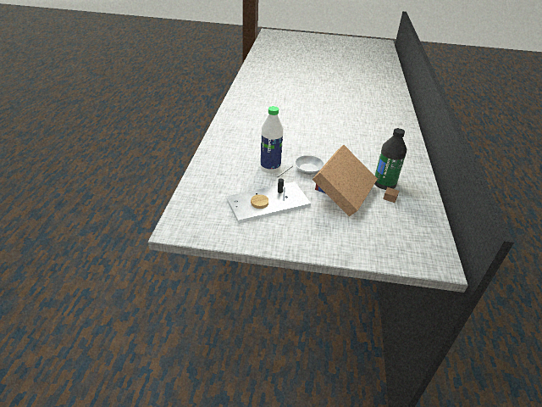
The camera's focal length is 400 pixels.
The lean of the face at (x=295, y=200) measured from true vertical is 90 deg.
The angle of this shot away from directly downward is 51 deg.
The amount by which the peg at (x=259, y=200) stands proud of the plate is 0.01m.
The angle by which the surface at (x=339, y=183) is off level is 32 deg.
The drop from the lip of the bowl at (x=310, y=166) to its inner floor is 0.02m.
